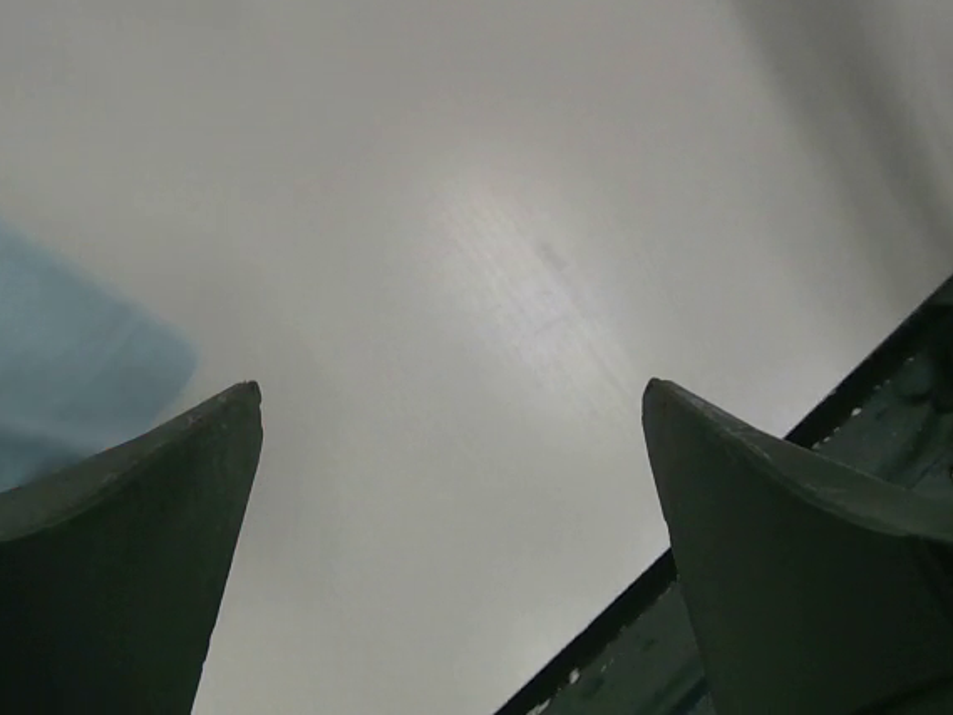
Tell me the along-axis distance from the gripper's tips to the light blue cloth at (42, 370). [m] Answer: Roughly 0.059m
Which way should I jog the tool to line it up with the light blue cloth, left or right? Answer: Left
